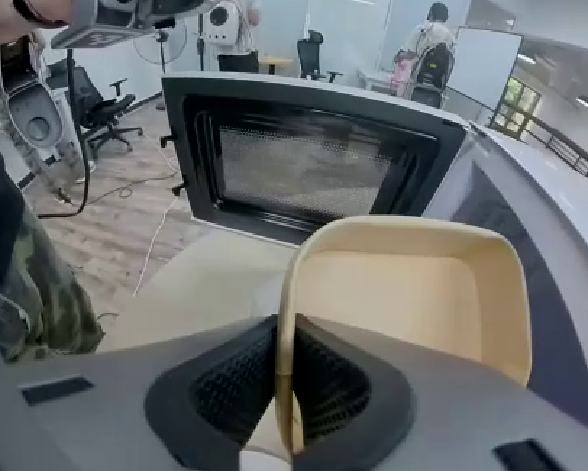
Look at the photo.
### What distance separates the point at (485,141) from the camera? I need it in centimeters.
roughly 16.9 centimeters

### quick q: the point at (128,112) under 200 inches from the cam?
yes

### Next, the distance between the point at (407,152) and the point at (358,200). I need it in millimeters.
roughly 99 millimeters

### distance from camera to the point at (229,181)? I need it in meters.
roughly 0.328 meters

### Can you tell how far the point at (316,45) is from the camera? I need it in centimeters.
roughly 238.7 centimeters

